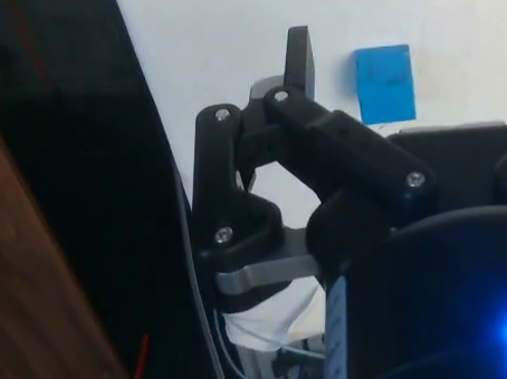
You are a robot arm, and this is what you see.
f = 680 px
Query: Set the gripper width for the blue wooden cube at pixel (x=385, y=83): how wide is it (cm)? Digits only.
Result: 4.8
Query: Sanity check: how long is the blue wooden cube at pixel (x=385, y=83) really (cm)? Digits only.
Result: 6.8
